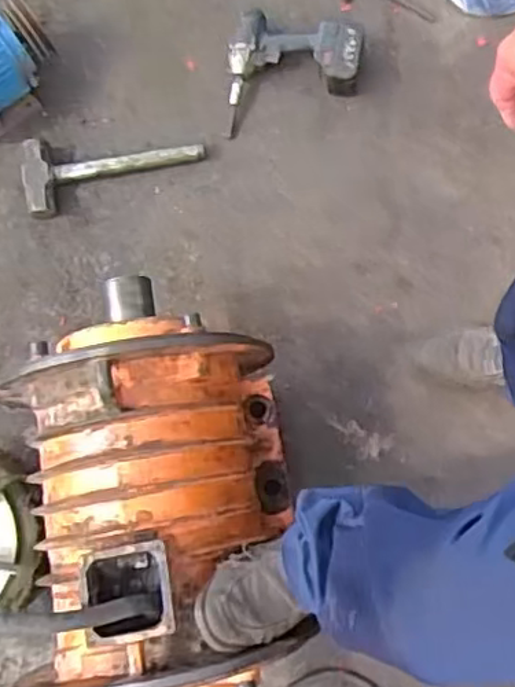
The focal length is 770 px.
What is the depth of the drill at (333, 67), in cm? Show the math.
Opposite edges: (227, 62), (362, 62)
True size across the line of sight ≈ 25.0 cm
Apparent size = 362 - 227 = 135 px
Distance from the camera = focal length · true size / apparent size = 770 · 25.0 / 135 = 142.6 cm
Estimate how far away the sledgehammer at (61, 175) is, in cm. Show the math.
Opposite edges: (21, 150), (208, 156)
True size across the line of sight ≈ 34.2 cm
Apparent size = √((208 - 21)² + (156 - 150)²) = 187 px
Distance from the camera = focal length · true size / apparent size = 770 · 34.2 / 187 = 140.8 cm
